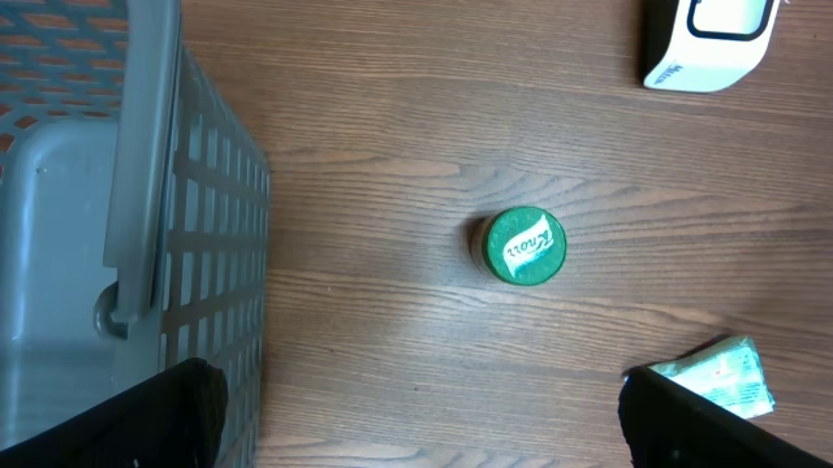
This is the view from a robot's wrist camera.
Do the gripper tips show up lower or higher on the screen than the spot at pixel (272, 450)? Higher
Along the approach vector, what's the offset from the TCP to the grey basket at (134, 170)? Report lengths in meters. 0.072 meters
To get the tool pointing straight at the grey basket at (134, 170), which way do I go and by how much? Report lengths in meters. Left: 0.099 meters, then up: 0.027 meters
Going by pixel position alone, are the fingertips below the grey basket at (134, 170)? Yes
